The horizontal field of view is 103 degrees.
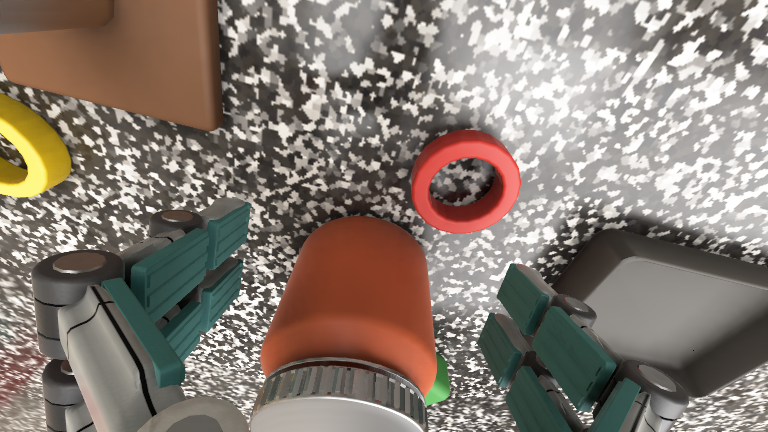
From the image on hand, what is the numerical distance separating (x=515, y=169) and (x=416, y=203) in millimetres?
53

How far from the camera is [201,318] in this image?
0.387 ft

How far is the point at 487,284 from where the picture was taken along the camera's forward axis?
9.01 inches

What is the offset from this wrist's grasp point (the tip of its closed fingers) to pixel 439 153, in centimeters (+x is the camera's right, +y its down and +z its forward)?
(3.2, -6.1, 0.7)

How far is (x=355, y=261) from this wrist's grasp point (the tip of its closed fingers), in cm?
1.7

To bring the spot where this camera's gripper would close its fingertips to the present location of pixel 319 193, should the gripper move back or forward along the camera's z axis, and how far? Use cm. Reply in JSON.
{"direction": "forward", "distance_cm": 4.5}

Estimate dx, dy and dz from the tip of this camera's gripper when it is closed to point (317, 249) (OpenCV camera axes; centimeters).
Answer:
(-3.3, -1.1, 2.9)

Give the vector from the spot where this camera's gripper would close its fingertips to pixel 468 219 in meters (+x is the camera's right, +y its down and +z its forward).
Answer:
(0.053, -0.028, 0.031)

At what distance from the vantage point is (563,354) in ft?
0.332

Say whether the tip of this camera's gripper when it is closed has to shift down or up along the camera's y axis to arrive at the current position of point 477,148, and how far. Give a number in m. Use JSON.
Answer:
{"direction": "up", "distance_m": 0.063}

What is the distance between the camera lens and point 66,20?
0.113 meters

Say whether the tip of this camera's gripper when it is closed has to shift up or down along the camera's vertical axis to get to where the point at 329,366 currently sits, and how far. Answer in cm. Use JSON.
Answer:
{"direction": "down", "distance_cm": 2.9}

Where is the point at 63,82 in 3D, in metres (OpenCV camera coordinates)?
(-0.154, -0.064, 0.148)

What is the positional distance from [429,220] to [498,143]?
0.055m

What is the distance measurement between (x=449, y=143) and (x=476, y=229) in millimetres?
55

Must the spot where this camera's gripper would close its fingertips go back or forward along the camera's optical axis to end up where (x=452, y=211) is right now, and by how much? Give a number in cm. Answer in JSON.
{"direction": "forward", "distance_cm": 3.9}

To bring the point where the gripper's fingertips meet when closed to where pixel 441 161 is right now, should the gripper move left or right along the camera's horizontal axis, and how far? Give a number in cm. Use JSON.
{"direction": "right", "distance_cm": 3.4}

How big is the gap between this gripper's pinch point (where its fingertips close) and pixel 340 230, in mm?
47

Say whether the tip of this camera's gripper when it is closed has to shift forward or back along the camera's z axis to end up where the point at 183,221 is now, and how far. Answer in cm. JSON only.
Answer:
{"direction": "back", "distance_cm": 4.7}

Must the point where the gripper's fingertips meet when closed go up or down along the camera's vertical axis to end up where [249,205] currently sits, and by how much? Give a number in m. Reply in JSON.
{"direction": "up", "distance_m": 0.034}
